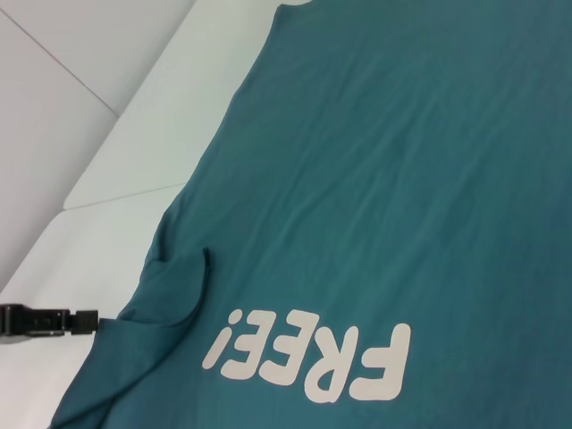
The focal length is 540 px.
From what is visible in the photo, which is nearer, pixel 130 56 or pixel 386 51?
pixel 386 51

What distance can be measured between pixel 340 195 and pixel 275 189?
3.40 inches

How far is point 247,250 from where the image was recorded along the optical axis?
1.557 feet

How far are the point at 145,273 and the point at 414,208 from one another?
0.29 m

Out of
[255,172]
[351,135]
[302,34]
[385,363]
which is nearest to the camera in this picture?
[385,363]

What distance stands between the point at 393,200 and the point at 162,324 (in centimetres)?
23.1

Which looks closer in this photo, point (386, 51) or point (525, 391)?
point (525, 391)

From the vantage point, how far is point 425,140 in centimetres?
41.5

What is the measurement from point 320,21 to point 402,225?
39.1 cm

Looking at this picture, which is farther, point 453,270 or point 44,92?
point 44,92

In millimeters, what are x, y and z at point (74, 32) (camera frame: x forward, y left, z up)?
(956, 379, 322)

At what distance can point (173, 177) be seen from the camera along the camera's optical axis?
2.204 ft

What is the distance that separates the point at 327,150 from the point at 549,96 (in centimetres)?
18.9

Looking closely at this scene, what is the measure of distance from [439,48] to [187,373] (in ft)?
1.14

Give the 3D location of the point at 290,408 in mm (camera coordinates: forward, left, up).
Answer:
(342, 1, -121)

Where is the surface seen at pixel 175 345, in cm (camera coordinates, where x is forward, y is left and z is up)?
(45.5, 9.7, -10.8)

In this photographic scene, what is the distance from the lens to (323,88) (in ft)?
1.85

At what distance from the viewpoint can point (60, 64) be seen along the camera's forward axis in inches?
36.92

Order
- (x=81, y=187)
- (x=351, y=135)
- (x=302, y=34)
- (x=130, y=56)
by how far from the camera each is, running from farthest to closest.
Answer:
(x=130, y=56), (x=81, y=187), (x=302, y=34), (x=351, y=135)

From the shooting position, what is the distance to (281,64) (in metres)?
0.67

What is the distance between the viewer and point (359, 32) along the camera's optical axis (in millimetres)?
591

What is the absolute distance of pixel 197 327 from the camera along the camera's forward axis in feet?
1.48

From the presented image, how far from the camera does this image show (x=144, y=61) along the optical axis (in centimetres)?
105.0
